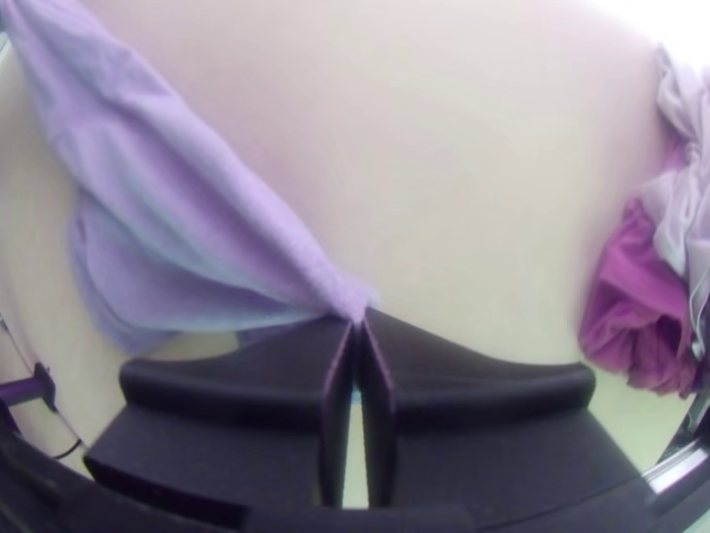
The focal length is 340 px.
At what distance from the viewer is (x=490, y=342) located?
214mm

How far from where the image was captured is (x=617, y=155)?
0.200 meters

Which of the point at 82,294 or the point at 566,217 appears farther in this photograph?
the point at 82,294

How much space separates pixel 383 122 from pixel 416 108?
27 mm

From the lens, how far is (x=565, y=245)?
207mm

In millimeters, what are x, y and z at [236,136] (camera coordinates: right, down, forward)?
(-92, -97, 234)

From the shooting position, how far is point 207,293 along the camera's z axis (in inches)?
8.50

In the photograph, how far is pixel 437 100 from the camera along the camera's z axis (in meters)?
0.218

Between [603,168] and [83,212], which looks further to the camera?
[83,212]

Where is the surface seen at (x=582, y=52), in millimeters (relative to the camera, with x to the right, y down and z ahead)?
(201, -179, 201)

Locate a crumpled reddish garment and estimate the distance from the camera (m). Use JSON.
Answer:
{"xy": [640, 307], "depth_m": 0.167}

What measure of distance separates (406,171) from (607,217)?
161 millimetres

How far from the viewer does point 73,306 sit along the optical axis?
257 mm

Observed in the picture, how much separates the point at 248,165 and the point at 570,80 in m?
0.268

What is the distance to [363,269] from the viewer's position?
224 millimetres

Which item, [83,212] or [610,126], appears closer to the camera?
[610,126]

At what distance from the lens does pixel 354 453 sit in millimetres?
209

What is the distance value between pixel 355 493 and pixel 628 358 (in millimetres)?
224
